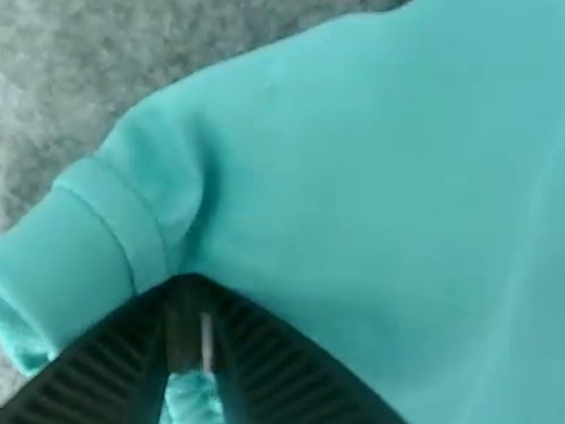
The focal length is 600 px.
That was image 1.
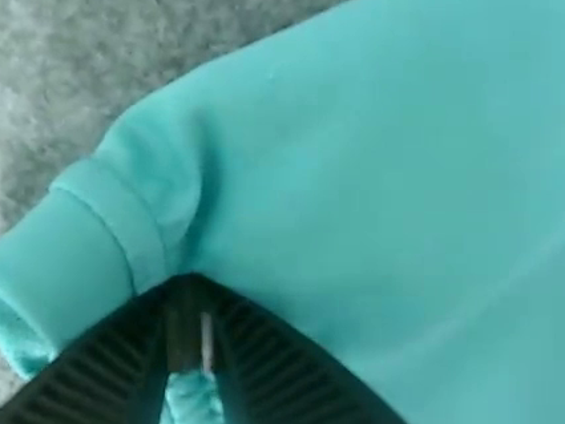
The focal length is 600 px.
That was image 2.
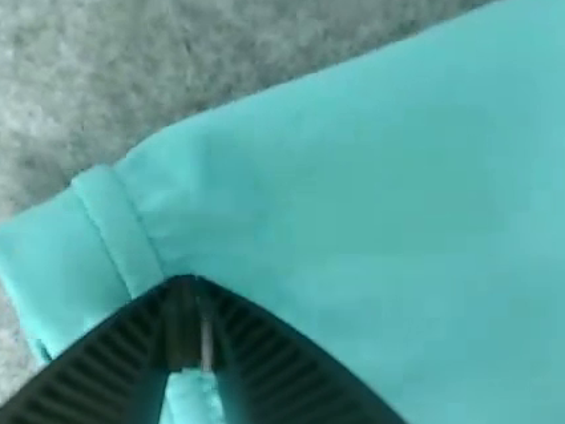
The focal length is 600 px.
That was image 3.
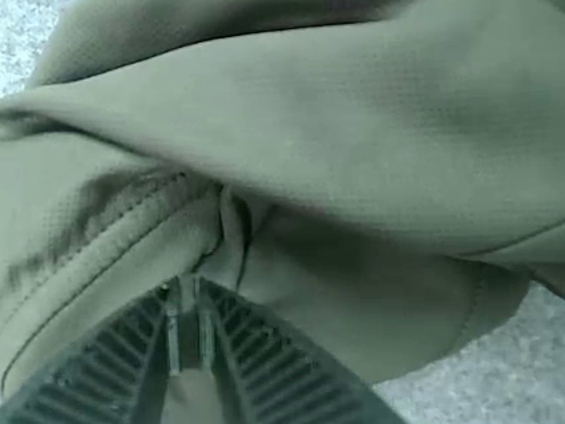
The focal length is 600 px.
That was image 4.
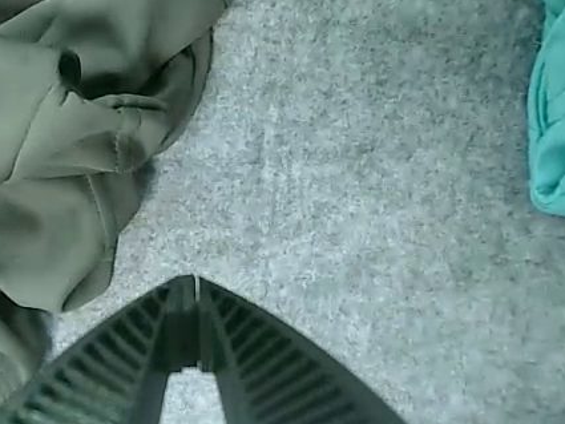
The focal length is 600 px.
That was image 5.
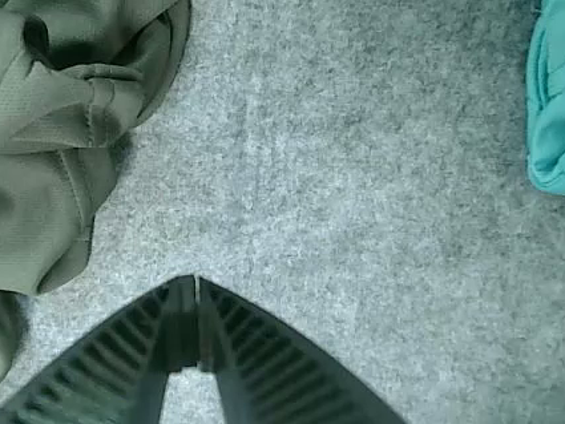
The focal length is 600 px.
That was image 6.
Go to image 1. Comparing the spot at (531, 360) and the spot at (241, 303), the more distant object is the spot at (531, 360).
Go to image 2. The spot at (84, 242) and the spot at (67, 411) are 3.6 cm apart.
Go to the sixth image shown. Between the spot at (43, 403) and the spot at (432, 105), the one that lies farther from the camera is the spot at (432, 105).
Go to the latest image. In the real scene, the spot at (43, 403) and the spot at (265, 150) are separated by 12.8 cm, point to point.
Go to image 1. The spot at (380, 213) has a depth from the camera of 13.5 cm.
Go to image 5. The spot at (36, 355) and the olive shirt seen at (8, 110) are 9.3 cm apart.
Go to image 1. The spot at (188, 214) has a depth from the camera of 12.9 cm.
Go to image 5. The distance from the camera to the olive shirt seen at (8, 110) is 16.4 cm.
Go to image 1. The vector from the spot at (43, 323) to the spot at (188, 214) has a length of 3.7 cm.
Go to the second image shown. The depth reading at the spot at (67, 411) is 9.3 cm.
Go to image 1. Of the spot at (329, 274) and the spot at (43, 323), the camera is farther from the spot at (329, 274).
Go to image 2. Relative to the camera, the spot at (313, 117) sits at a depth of 12.9 cm.
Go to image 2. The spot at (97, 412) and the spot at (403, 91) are 8.6 cm apart.
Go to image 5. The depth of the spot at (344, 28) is 20.5 cm.
